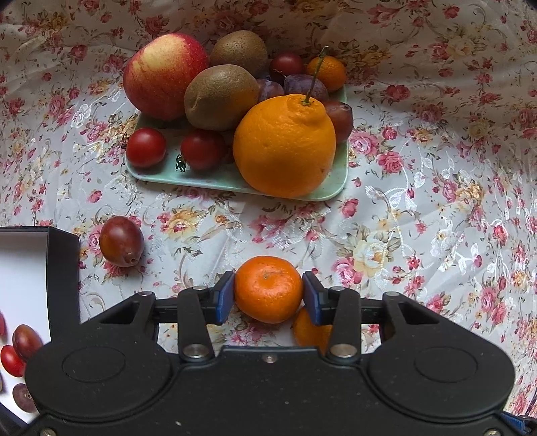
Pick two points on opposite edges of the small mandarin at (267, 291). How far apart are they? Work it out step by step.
Physical span ≈ 3.8 cm
Edge pixels: (265, 323), (271, 256)
Apparent span = sqrt((271 - 265)^2 + (323 - 256)^2) = 67 px
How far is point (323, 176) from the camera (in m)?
0.153
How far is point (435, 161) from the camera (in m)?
0.207
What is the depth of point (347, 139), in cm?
18.7
